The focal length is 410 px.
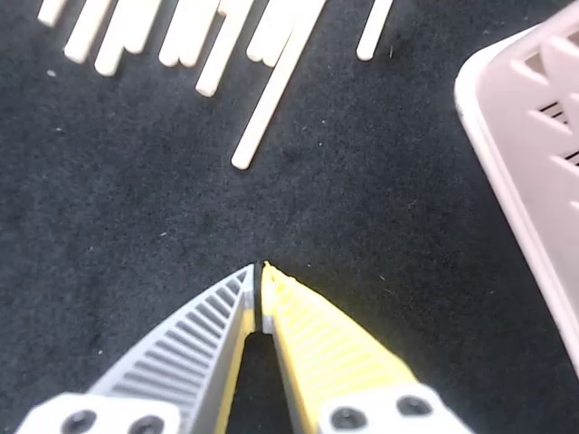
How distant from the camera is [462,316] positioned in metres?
0.161

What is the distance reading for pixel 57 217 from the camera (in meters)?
0.146

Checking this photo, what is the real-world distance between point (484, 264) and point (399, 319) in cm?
4.1

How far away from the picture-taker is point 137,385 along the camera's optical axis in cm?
8.1

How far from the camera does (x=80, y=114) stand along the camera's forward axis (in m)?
0.148

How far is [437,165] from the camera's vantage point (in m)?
0.163

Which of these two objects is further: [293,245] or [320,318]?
[293,245]

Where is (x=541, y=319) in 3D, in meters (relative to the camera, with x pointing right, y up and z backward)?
(0.105, -0.043, -0.165)

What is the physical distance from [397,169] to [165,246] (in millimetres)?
93

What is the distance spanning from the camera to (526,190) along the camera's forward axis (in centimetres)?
15.7

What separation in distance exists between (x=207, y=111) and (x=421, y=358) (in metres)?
0.124

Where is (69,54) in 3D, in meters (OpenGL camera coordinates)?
(-0.076, 0.057, -0.149)

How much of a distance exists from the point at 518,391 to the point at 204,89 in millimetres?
170

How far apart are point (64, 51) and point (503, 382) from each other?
0.207 meters

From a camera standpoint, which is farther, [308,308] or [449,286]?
[449,286]

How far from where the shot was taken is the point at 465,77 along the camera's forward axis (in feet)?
0.543

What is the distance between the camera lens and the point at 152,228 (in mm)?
150

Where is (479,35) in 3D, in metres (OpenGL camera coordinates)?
(0.080, 0.071, -0.166)

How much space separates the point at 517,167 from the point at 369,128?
0.057 m

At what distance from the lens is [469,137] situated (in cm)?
16.5

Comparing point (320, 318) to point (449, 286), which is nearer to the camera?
point (320, 318)
